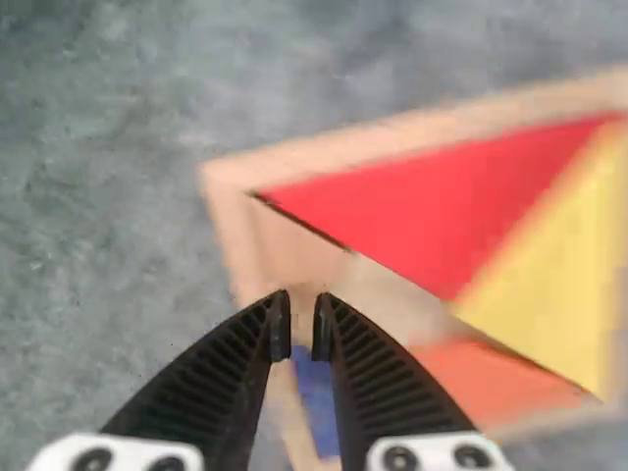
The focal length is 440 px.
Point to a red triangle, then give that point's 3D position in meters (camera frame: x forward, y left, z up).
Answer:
[431,220], at (0.135, -0.033, 0.005)

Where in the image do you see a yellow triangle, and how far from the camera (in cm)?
(549, 294), 14.7 cm

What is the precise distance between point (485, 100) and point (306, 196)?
5.7cm

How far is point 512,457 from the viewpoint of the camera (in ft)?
0.579

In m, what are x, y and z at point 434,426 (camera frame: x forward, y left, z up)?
(0.083, -0.021, -0.035)

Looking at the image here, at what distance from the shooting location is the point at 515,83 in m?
0.125

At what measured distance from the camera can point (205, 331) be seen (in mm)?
144

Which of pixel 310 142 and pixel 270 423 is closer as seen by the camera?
pixel 310 142

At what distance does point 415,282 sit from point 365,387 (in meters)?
0.055

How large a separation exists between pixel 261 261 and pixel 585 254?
104 mm

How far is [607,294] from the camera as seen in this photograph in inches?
5.90

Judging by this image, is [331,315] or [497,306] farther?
[497,306]

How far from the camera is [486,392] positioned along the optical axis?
0.157 m

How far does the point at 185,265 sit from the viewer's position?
0.444ft

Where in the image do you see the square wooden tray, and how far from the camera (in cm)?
(224, 220), 13.0 cm

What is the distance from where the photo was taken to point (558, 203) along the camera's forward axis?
0.137m

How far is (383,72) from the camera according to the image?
0.120m

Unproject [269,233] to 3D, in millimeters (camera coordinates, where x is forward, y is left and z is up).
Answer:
(133, 16, 1)

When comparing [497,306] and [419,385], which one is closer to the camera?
[419,385]

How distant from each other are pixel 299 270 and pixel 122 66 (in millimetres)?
74
